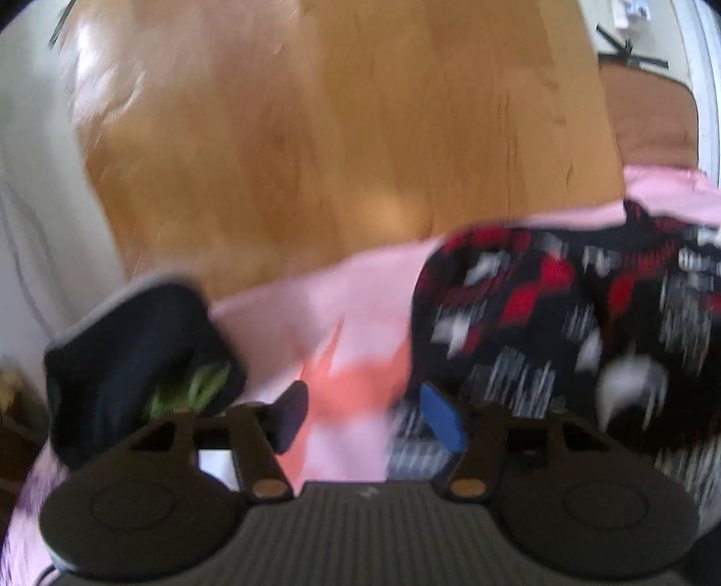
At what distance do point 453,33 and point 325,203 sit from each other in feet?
0.930

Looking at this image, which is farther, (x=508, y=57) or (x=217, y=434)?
(x=508, y=57)

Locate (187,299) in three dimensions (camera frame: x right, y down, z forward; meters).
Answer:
(-0.168, -0.008, 0.275)

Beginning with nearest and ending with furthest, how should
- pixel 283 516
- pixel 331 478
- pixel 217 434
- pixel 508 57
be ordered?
pixel 283 516 → pixel 217 434 → pixel 331 478 → pixel 508 57

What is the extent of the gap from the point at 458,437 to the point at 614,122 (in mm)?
549

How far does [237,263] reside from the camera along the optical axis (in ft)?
1.367

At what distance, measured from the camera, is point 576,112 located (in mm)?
350

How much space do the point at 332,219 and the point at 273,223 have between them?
0.248ft

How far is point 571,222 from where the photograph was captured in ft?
1.253

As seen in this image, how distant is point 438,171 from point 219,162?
0.276 m

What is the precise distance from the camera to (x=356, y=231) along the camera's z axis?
0.421 m

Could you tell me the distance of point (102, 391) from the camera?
0.615ft

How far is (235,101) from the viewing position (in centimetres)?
31.7

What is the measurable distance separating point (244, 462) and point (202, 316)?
0.232 m

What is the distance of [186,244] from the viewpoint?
1.288 ft

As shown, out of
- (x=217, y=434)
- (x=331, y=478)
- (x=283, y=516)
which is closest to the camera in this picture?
(x=283, y=516)

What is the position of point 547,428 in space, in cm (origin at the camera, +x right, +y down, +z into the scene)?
(4.9, 3.3, 7.9)

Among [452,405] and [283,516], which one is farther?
[452,405]

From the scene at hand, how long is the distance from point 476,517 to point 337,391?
0.183m

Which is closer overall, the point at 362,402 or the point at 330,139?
the point at 362,402

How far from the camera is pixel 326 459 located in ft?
0.588

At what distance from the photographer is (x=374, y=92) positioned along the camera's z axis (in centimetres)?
33.6

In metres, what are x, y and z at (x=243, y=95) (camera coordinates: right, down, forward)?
(-0.150, -0.252, 0.315)
